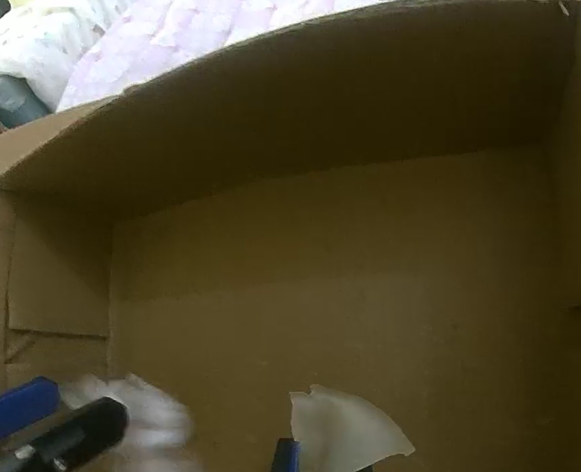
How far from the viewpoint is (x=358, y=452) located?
10.5cm

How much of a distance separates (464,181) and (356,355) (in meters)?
0.095

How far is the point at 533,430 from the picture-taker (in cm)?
14.0

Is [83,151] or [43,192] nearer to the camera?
[83,151]

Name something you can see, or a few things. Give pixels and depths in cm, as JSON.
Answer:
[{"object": "pale translucent cloth", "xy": [343, 433], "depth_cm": 10.8}]

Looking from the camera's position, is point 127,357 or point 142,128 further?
point 127,357

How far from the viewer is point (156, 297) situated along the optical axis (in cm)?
24.6

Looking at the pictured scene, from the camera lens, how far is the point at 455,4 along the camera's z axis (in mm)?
102

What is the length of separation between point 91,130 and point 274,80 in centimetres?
8.1

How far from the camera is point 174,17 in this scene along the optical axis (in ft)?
2.007

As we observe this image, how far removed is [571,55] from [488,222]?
8.8 centimetres

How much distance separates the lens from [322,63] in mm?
134

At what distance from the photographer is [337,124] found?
17.2 centimetres

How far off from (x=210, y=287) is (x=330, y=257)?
0.070 m

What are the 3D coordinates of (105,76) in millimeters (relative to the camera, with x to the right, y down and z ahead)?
(-254, -235, 527)

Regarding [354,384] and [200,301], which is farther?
[200,301]

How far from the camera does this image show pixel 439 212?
7.32 inches

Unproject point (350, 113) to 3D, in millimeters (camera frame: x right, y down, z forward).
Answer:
(22, -50, 164)
